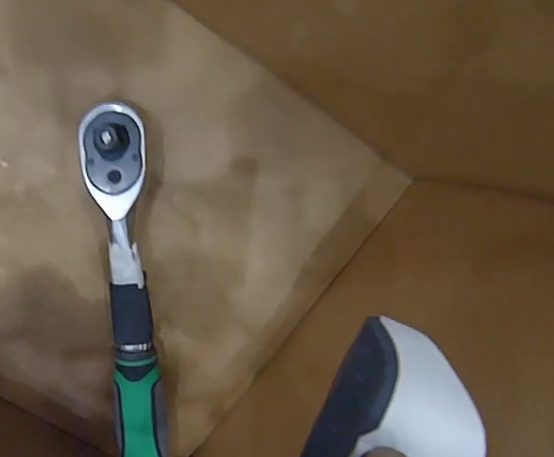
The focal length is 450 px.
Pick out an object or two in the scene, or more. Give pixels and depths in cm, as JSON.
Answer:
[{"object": "ratchet", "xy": [125, 295], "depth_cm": 21.1}]

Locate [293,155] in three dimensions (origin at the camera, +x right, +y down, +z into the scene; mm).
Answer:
(6, -33, 239)

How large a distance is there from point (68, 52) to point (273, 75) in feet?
0.310

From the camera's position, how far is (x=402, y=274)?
0.721ft

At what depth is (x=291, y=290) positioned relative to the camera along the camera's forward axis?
9.99 inches

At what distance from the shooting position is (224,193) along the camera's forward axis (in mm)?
234

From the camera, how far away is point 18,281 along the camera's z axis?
0.704 ft

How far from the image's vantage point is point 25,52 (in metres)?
0.196

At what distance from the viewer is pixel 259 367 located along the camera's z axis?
0.258 metres

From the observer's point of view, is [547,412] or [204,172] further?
[204,172]

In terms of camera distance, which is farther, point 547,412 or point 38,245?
point 38,245

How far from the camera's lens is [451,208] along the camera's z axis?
224mm

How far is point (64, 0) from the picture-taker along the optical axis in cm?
19.7

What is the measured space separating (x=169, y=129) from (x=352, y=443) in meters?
0.171

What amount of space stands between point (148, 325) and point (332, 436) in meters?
0.145

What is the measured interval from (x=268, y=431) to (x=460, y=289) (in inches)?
4.24

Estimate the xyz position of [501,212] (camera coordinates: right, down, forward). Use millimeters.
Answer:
(82, -4, 201)
